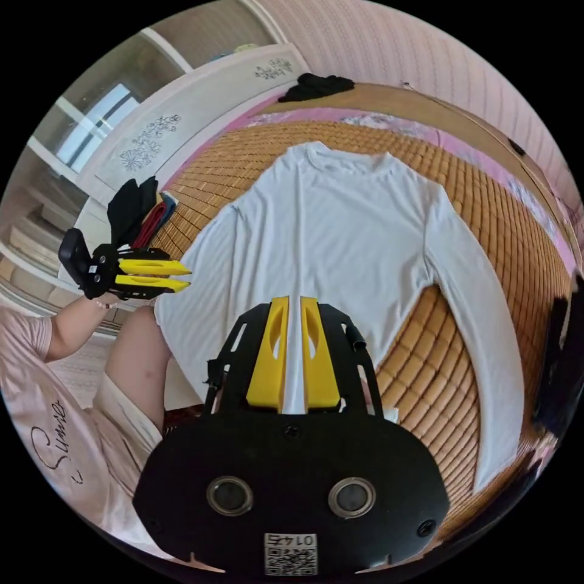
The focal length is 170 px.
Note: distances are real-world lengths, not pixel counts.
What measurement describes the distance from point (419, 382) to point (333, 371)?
0.590 ft

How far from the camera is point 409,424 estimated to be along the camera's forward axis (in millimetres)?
145

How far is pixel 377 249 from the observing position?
0.735 feet

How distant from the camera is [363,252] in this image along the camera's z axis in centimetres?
23.0

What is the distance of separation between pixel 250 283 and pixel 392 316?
0.696 ft

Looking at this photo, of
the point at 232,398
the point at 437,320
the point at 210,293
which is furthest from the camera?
the point at 210,293

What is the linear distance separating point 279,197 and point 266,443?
0.36m

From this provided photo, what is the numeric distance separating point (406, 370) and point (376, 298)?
9.8 centimetres

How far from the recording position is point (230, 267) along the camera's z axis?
0.29 metres

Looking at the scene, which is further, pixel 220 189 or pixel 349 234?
pixel 220 189

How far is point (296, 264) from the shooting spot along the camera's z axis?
0.834ft

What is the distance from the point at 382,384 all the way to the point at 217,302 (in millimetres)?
281

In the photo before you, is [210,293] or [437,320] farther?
[210,293]

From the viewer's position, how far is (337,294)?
22.4 centimetres

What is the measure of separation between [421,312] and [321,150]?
0.40 meters

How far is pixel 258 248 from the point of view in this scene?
28.4 centimetres

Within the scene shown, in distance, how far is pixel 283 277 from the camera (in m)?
0.25

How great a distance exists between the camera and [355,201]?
25.7 cm

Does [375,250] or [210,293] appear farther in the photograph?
[210,293]

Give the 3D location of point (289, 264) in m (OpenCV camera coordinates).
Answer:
(-0.004, -0.051, 0.258)

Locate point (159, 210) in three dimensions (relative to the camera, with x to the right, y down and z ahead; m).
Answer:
(-0.439, -0.287, 0.421)

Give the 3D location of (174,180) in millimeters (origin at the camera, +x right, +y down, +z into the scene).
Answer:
(-597, -594, 620)

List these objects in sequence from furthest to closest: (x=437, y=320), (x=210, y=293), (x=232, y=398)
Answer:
(x=210, y=293) → (x=437, y=320) → (x=232, y=398)
